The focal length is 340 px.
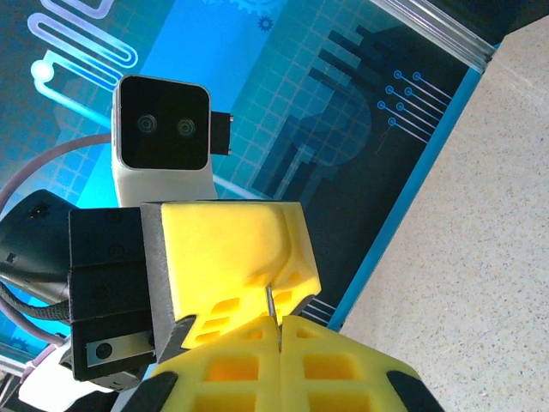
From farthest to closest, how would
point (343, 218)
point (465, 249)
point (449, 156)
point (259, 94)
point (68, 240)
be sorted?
point (343, 218) > point (259, 94) > point (449, 156) > point (465, 249) > point (68, 240)

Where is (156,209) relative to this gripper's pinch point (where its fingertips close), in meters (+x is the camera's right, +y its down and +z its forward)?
(-0.039, -0.034, 0.012)

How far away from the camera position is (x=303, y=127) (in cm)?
71.8

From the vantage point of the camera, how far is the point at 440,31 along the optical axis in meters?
0.703

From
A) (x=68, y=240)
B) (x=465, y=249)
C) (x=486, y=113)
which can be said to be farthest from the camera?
(x=486, y=113)

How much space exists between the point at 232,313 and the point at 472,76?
837mm

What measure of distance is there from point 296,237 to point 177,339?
0.155 ft

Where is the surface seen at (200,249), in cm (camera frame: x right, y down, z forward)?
(-2.1, 1.1, 9.2)

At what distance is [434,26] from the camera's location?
698 mm

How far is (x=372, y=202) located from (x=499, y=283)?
37.4 centimetres

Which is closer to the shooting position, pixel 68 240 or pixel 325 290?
pixel 68 240

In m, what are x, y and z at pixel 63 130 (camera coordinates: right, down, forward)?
(-0.418, -0.157, 0.657)

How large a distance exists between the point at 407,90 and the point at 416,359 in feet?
1.801

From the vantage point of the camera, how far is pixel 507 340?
361mm

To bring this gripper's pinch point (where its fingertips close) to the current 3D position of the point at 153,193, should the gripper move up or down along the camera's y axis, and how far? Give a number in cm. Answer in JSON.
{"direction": "up", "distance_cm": 4.2}

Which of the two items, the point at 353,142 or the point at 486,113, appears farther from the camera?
the point at 353,142

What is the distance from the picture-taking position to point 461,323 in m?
0.426

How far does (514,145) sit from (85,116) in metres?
0.753

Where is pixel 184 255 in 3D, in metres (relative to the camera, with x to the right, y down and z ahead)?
(-0.025, 0.013, 0.092)

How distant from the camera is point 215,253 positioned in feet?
0.299

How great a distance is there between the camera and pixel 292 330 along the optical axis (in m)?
0.081

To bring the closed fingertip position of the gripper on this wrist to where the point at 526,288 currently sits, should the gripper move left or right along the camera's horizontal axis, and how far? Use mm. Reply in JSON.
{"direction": "right", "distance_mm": 277}

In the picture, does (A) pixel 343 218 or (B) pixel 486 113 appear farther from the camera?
(A) pixel 343 218

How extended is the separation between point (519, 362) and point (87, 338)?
0.398 meters

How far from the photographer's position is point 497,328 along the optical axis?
379 mm

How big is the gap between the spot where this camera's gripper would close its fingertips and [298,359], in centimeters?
2.5

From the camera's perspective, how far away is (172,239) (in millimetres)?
94
